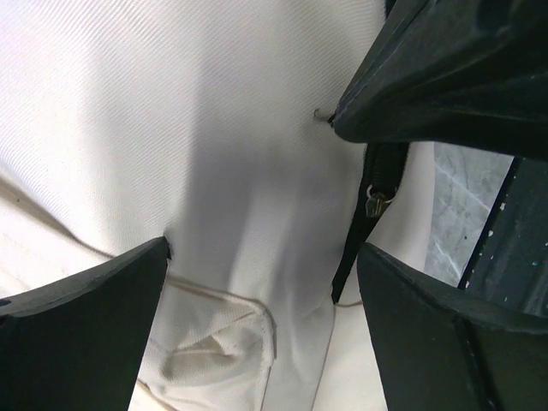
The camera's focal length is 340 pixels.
further back: the point at [294, 294] or the point at [396, 271]: point at [294, 294]
further back: the point at [476, 309] or the point at [149, 302]: point at [149, 302]
further back: the point at [108, 242] or the point at [185, 65]: point at [108, 242]
Euclidean the point at [149, 302]–the point at [294, 294] (inches): 2.6
distance from camera to the point at [317, 307] (inches): 6.6
